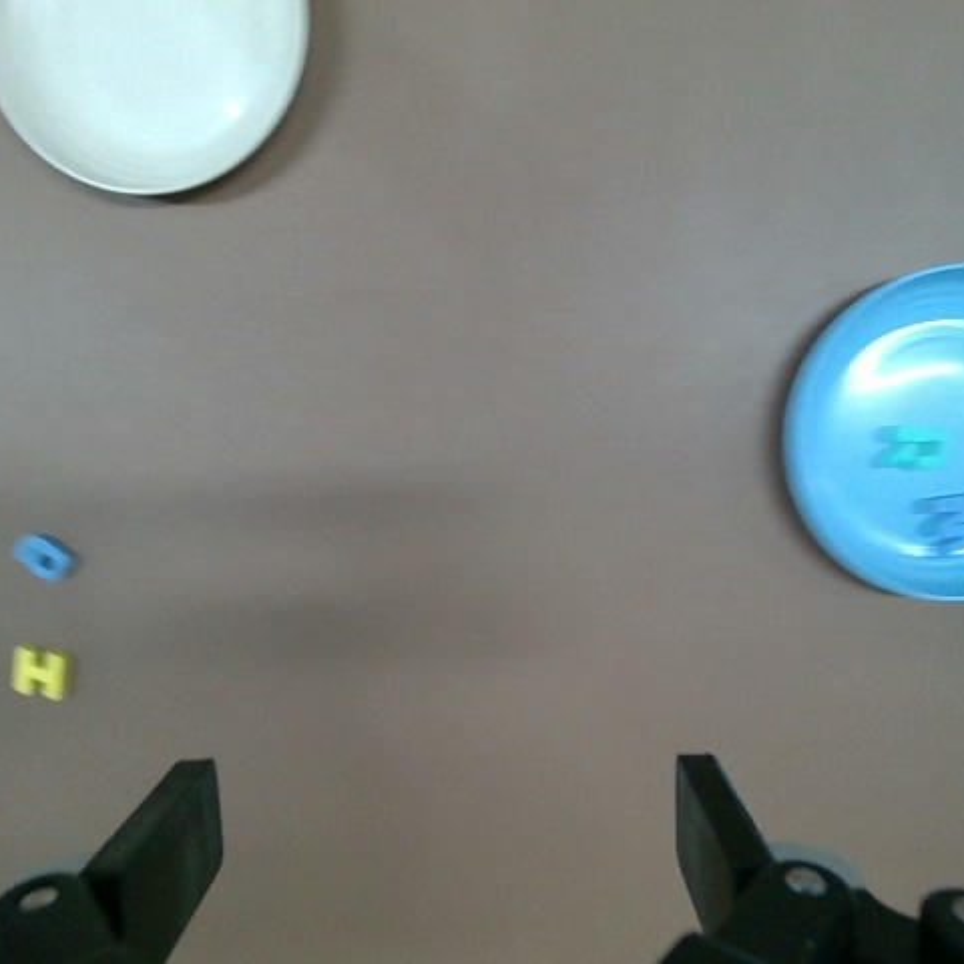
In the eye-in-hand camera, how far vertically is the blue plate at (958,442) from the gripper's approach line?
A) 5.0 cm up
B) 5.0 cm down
A)
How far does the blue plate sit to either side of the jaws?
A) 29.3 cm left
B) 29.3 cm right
B)
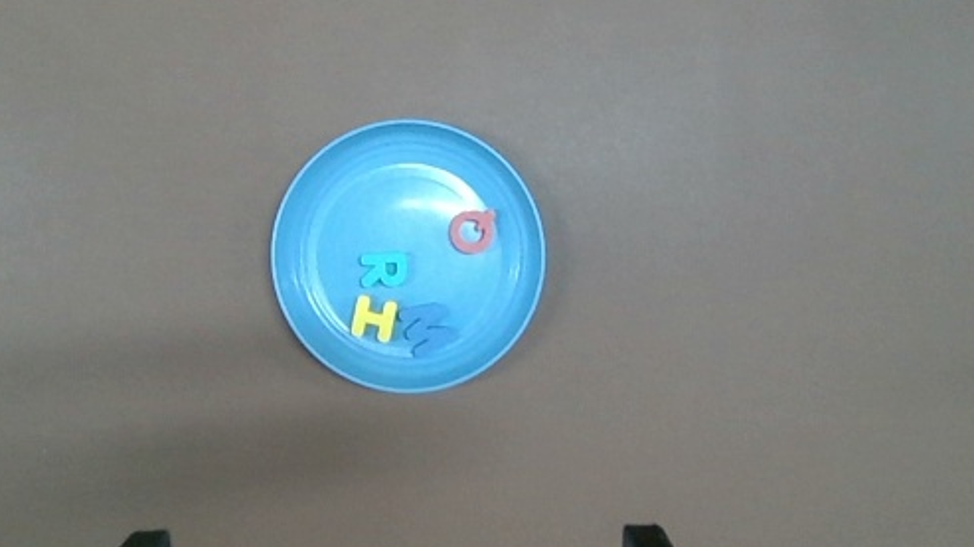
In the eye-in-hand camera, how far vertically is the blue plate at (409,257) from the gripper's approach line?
1.4 cm up.
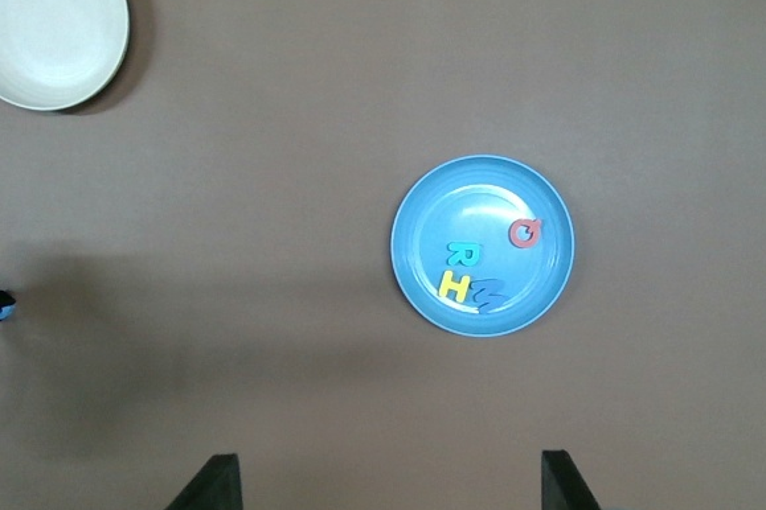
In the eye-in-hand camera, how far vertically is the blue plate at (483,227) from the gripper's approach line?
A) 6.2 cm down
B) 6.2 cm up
B)
